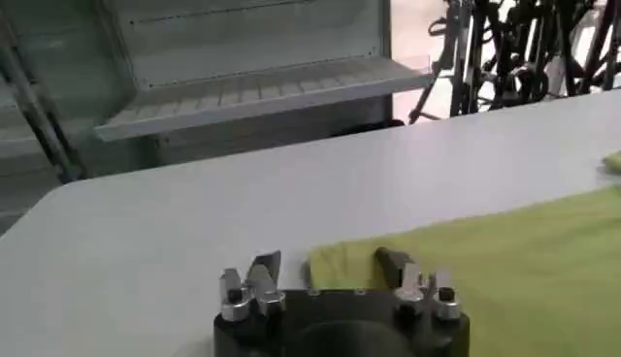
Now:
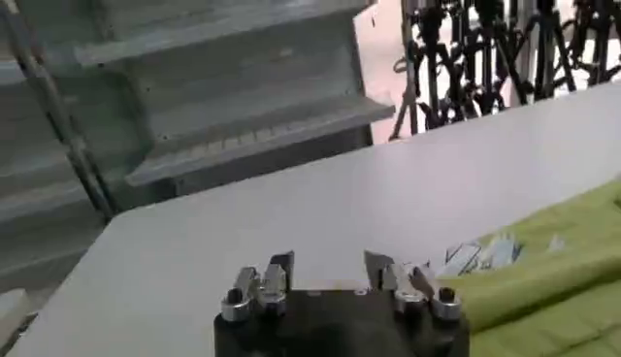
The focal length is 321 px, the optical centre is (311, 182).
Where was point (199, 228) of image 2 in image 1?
[172, 229]
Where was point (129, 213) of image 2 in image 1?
[74, 187]
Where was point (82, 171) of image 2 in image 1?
[36, 118]
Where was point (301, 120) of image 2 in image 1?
[315, 81]
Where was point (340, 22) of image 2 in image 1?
out of view
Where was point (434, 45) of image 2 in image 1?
[485, 4]
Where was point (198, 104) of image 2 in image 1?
[192, 48]
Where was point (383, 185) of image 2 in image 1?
[469, 188]
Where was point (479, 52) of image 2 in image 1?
[534, 20]
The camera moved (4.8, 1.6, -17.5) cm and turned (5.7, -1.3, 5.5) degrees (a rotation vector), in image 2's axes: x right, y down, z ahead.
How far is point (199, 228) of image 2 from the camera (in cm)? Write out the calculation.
Match in image 1: (172, 229)
Lens distortion: small
With the camera's turn undone = (172, 229) rotated by (-5.7, 1.3, -5.5) degrees = (184, 275)
Disparity in y = 275 - 228 = 47 px
Pixels from centre = 275 - 182 = 93 px
Depth = (focal length · move down - pixels from centre · move ahead) / disparity = (321 · 1.6 - 93 · (-17.5)) / 47 = (513.6 - (-1627.5)) / 47 = 2141.1 / 47 = 45.6 cm
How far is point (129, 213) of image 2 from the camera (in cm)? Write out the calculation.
Match in image 1: (74, 187)
Lens distortion: small
With the camera's turn undone = (74, 187) rotated by (-5.7, 1.3, -5.5) degrees = (86, 241)
Disparity in x = 86 - 129 = -43 px
Pixels from centre = 86 - 311 = -225 px
Depth = (focal length · move right - pixels from centre · move ahead) / disparity = (321 · 4.8 - (-225) · (-17.5)) / (-43) = (1540.8 - 3937.5) / (-43) = -2396.7 / (-43) = 55.7 cm
